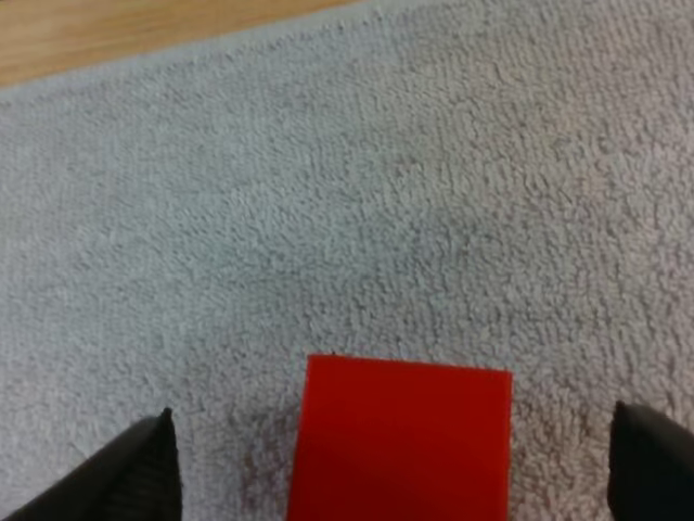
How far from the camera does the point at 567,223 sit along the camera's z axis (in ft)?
0.54

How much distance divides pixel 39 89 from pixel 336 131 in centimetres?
9.8

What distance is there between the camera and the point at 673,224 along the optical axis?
16.0 cm

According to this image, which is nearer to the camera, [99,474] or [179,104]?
[99,474]

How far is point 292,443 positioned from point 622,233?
0.10 metres

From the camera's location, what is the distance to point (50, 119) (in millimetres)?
204

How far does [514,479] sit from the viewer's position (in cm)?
15.0

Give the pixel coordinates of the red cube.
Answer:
(402, 435)

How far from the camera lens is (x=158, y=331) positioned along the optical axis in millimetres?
177

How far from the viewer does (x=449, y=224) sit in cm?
17.1

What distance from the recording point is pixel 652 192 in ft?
0.54

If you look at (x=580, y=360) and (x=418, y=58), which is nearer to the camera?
(x=580, y=360)

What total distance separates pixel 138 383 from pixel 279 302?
0.139 ft

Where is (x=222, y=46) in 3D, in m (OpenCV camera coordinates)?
(-0.040, -0.068, 0.202)

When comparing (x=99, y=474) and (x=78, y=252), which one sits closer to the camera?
(x=99, y=474)

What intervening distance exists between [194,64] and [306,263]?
0.243 ft

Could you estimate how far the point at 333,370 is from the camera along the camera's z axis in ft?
0.39

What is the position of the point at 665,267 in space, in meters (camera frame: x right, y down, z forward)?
(0.073, -0.001, 0.158)
